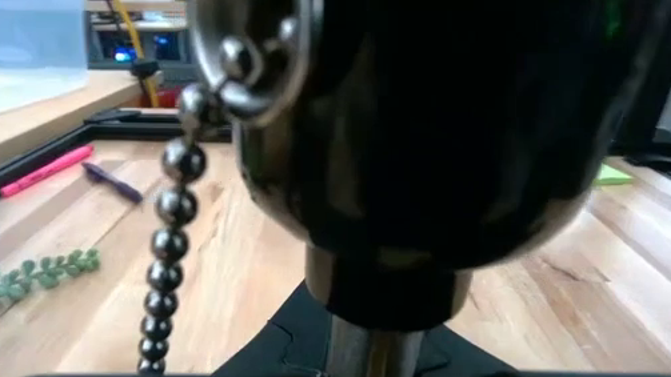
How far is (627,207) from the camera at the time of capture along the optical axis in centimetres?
38.2

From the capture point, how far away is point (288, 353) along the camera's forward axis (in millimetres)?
61

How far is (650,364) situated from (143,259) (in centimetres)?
29.5

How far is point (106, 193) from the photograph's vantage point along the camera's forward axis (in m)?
0.35

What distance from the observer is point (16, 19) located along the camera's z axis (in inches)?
25.34

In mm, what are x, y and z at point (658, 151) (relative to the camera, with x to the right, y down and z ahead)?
(367, -42, 516)

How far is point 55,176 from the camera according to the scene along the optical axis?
375 millimetres

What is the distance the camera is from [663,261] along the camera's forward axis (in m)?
0.31

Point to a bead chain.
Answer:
[163,248]

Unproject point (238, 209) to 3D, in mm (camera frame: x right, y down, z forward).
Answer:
(-79, 17, 343)

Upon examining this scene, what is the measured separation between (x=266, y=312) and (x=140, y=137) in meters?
0.33

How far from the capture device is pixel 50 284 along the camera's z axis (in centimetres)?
24.4

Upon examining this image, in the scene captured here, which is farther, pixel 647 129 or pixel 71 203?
pixel 647 129

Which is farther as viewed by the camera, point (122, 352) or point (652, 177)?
point (652, 177)

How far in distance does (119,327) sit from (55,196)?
0.599ft

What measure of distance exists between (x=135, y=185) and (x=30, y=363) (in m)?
0.20

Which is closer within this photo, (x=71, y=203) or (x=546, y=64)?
(x=546, y=64)

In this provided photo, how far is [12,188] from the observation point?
1.131 feet
